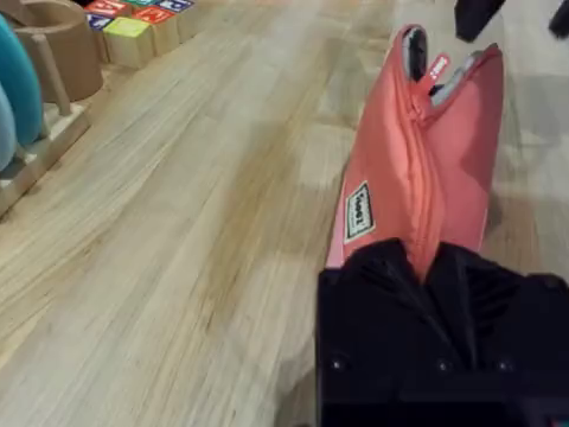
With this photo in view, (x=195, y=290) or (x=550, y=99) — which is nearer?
(x=195, y=290)

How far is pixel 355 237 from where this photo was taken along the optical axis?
0.732 ft

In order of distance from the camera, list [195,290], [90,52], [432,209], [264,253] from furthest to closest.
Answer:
[90,52]
[264,253]
[195,290]
[432,209]

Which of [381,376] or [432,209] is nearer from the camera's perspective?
[381,376]

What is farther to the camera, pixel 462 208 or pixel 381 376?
pixel 462 208

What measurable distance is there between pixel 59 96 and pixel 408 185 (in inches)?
9.76

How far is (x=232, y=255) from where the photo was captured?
0.27 metres

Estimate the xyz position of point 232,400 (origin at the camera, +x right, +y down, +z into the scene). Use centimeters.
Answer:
(-2.4, 9.0, 20.8)

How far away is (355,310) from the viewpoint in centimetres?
12.4

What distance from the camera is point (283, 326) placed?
23.6 centimetres

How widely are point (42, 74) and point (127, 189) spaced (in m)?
0.09

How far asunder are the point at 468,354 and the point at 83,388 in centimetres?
17.9

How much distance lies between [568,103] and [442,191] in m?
0.32

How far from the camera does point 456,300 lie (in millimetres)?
127

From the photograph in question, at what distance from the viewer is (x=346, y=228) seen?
23.2 centimetres

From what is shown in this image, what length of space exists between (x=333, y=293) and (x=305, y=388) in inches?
4.05

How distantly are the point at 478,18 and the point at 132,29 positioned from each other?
28.0 centimetres

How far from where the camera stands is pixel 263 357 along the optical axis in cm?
22.3

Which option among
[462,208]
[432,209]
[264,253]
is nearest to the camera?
[432,209]

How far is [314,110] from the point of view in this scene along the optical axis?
376mm

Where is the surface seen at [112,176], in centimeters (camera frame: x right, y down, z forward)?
(-11.8, -2.5, 30.3)

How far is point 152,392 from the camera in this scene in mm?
208

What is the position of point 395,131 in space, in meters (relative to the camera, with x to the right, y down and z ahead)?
(0.056, -0.042, 0.217)
